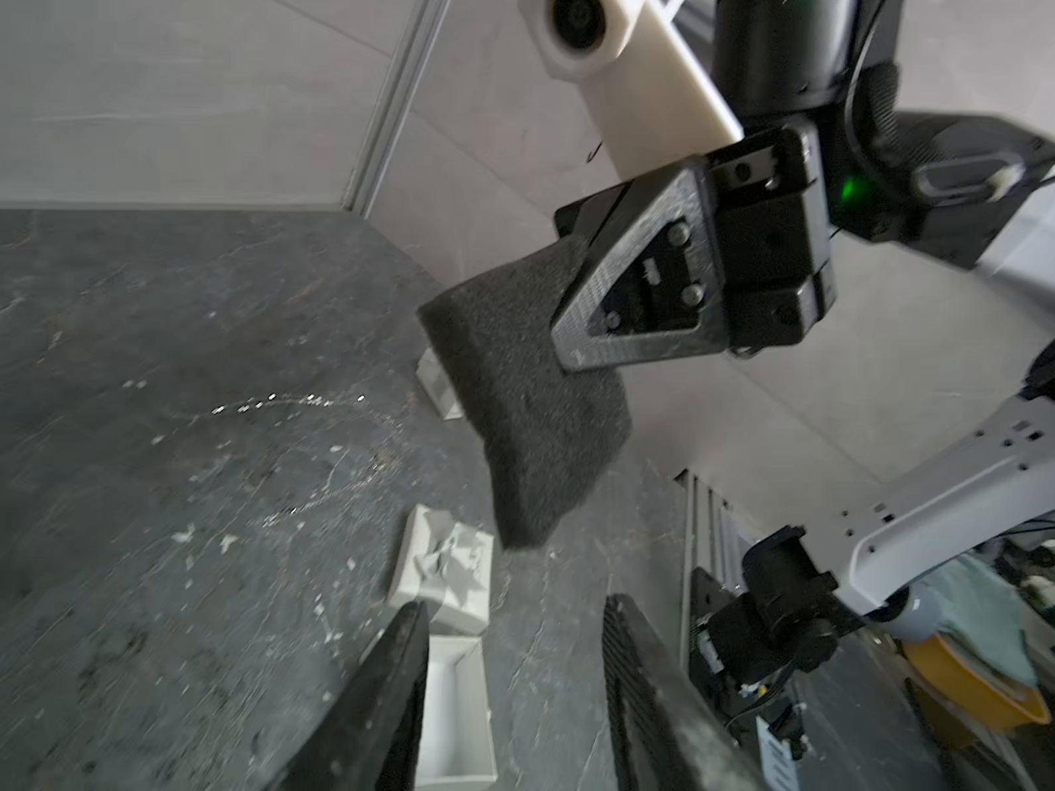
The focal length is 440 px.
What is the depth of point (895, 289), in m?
0.579
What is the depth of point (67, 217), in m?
0.412
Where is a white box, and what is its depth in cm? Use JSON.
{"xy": [446, 553], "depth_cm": 34.1}
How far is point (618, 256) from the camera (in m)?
0.135
